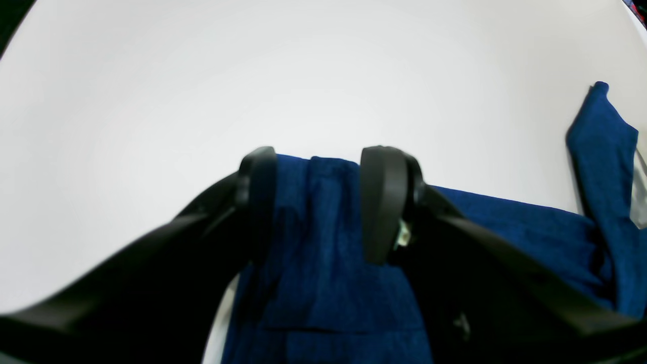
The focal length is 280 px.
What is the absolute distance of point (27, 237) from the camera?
0.394 ft

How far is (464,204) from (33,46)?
0.29 meters

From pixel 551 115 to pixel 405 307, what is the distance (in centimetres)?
30.9

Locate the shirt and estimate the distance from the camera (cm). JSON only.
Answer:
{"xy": [318, 242], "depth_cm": 16.4}

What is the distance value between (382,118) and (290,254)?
13.0 cm

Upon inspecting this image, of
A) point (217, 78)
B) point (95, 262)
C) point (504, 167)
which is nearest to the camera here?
point (95, 262)

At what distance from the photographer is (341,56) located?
0.22m

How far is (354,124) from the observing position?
209 millimetres

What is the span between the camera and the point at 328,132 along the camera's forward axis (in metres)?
0.20

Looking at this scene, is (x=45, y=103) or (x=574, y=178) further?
(x=574, y=178)

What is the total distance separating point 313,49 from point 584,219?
0.975 feet

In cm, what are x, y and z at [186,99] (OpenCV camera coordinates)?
(-8.5, -5.1, 16.4)

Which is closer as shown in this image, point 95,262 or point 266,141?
point 95,262

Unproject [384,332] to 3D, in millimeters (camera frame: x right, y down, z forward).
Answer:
(33, 88, 164)

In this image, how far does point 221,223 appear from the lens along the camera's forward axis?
79mm

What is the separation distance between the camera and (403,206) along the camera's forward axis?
88mm

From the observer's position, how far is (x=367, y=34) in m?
0.24

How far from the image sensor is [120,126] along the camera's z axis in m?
0.15
